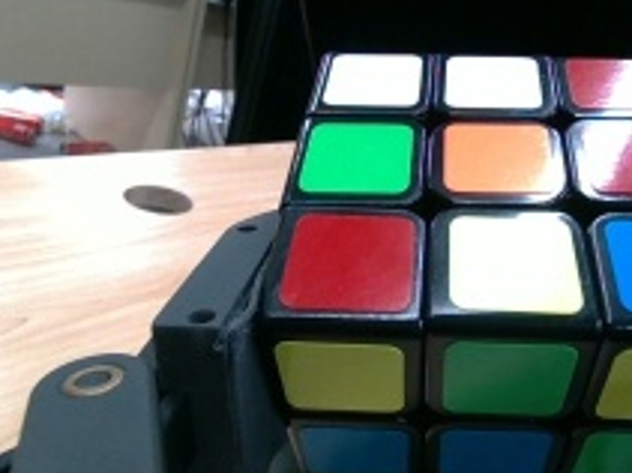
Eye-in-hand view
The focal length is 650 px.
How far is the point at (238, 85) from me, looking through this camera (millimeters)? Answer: about 1650 mm
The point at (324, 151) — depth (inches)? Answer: about 4.0 in
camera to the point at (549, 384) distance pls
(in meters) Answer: about 0.081 m
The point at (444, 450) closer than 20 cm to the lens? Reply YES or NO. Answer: YES
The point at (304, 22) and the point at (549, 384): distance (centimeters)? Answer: about 151.4 cm
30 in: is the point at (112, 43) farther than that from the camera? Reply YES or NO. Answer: YES
